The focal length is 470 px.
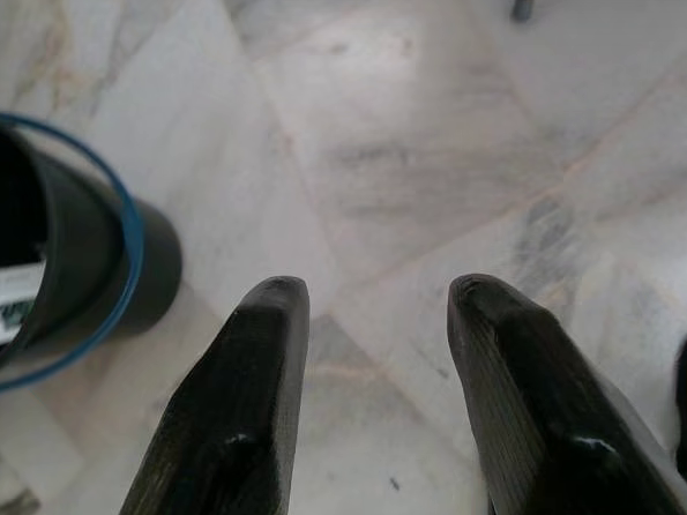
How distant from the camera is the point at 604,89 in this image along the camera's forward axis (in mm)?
615

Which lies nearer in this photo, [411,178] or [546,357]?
[546,357]

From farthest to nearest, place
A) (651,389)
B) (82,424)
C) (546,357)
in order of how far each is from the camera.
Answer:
(82,424) → (651,389) → (546,357)

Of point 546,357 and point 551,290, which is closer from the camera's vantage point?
point 546,357

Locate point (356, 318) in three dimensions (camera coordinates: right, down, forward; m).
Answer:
(0.018, 0.085, 0.655)

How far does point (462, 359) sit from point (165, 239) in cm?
64.6

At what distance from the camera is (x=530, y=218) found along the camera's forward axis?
0.617 meters

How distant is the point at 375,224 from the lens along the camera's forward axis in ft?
2.171

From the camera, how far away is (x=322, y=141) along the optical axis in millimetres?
691

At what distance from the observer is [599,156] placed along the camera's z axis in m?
0.608

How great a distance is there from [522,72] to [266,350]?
68.1 cm

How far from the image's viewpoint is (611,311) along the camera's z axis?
586mm

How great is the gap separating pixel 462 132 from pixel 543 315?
61.7cm

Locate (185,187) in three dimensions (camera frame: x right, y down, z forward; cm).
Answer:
(-24.5, -10.8, 73.1)

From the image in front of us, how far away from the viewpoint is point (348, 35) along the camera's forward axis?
0.701 meters

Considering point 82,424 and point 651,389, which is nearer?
point 651,389

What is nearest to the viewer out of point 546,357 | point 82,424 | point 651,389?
point 546,357

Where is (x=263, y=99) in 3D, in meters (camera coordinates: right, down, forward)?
(-0.121, -0.240, 0.718)

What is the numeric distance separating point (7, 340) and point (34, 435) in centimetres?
35.2

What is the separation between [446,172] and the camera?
64.7cm

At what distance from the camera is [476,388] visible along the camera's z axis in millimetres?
80

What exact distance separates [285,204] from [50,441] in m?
0.567

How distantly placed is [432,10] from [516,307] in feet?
2.326
